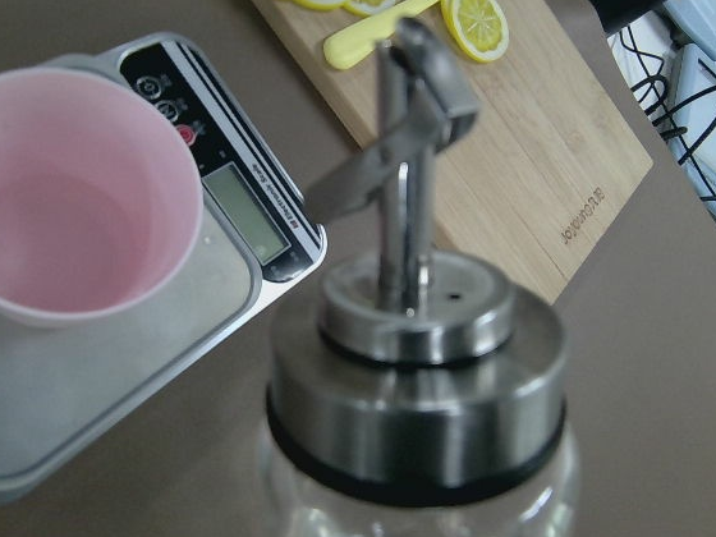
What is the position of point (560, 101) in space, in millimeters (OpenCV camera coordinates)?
(161, -133, 470)

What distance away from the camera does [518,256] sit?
0.41m

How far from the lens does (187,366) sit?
27.2 cm

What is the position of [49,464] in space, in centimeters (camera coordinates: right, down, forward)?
(-11.9, 7.5, 22.7)

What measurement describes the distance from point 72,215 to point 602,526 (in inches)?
15.31

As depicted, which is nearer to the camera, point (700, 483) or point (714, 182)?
point (700, 483)

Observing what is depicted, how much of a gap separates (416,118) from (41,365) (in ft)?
0.58

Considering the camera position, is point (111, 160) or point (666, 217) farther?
point (666, 217)

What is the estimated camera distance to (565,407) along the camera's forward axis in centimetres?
41.0

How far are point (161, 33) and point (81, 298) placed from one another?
0.495 ft

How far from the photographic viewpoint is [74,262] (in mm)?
242

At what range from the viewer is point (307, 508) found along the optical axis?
0.679 feet

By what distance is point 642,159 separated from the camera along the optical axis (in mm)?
510

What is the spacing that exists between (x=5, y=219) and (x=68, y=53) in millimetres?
115

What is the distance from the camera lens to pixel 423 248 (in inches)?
7.37

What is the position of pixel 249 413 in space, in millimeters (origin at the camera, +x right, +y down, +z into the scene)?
(-56, 76, 308)

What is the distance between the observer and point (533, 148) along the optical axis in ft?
1.45

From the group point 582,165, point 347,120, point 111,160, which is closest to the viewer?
point 111,160

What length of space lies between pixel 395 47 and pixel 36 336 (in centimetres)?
17.8

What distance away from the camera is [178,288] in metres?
0.27

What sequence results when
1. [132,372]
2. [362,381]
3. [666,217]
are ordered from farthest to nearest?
[666,217], [132,372], [362,381]

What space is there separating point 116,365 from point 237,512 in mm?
102

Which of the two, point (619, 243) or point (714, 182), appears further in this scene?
point (714, 182)
